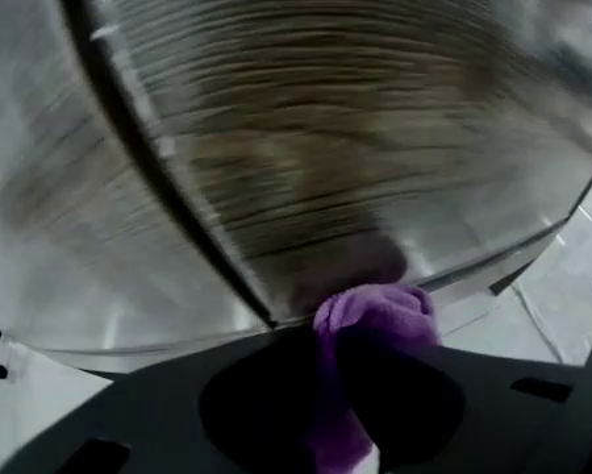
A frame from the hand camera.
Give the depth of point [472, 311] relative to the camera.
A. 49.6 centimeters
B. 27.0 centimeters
B
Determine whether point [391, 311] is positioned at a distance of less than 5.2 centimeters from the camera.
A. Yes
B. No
B
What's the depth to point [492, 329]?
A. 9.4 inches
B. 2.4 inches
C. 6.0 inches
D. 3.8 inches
A
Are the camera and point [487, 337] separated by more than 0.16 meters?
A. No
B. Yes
B
